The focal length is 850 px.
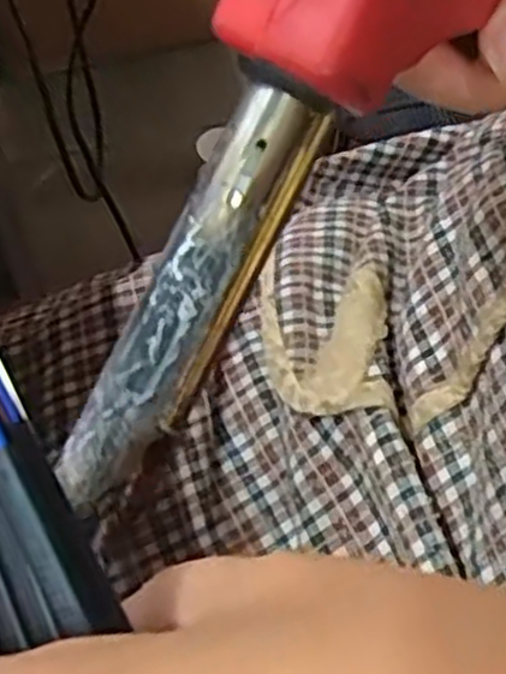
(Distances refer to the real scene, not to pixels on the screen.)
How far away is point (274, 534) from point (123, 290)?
0.112 metres

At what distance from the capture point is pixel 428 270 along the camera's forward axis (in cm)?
28.7

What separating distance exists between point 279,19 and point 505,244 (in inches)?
5.43

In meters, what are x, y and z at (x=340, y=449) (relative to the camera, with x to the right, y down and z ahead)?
(0.029, 0.036, 0.279)

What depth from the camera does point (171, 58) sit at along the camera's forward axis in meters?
1.275

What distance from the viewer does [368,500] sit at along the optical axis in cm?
27.3

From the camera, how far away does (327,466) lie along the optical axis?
28.2 centimetres

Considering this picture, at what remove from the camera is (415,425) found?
27.4 cm

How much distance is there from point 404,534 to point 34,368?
163 millimetres

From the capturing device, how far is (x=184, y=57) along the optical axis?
1.291 m

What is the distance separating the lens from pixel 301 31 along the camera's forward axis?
0.429ft

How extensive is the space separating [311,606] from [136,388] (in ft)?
0.196

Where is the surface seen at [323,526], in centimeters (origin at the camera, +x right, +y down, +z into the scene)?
(2.3, 5.9, 27.6)

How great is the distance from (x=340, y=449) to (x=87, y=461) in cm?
13.6

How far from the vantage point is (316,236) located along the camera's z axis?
0.349m

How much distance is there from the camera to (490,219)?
254 millimetres

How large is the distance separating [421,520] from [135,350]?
0.127m

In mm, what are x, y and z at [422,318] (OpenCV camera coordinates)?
(58, -6, 284)
